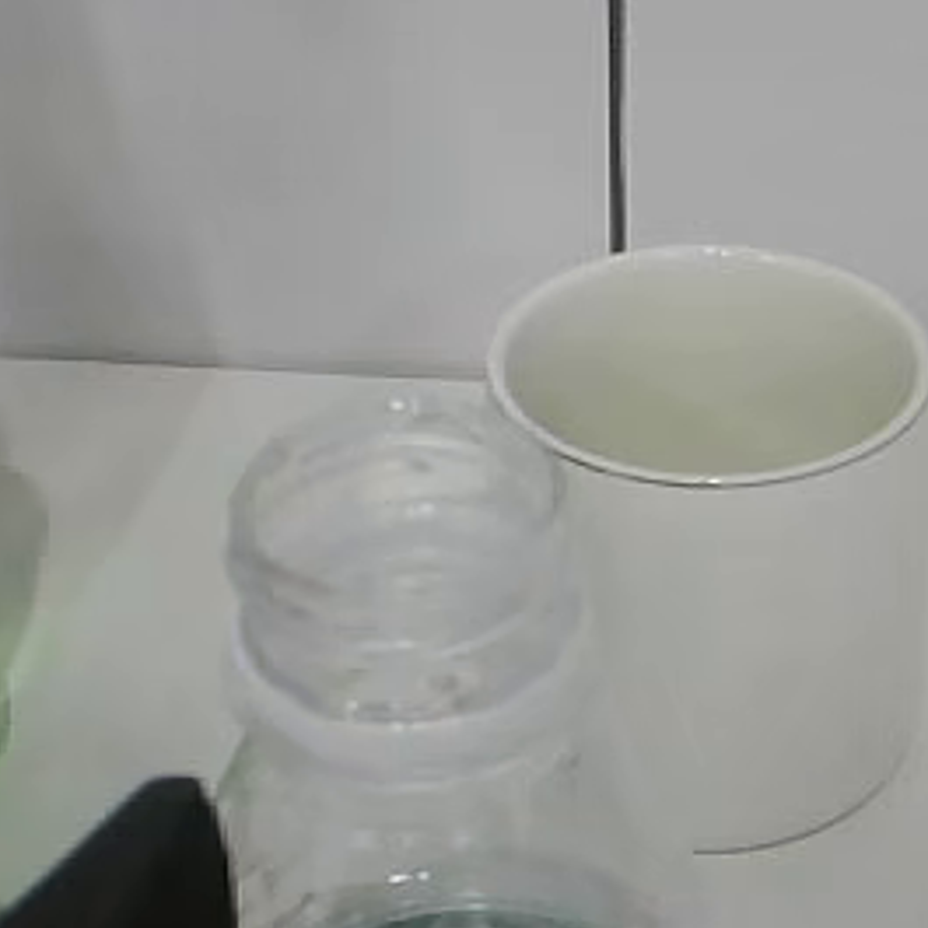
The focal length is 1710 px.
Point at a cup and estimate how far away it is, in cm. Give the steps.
Position in the image: (730, 400)
Edge pixels: (661, 249), (881, 787)
Span in pixels = √((881 − 661)² + (787 − 249)²) = 581 px
Real span ≈ 11.2 cm
Depth = focal length × real span / span in pixels = 1710 × 11.2 / 581 = 33.0 cm
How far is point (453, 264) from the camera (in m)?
0.45
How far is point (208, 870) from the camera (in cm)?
11.2
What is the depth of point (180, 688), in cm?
36.5
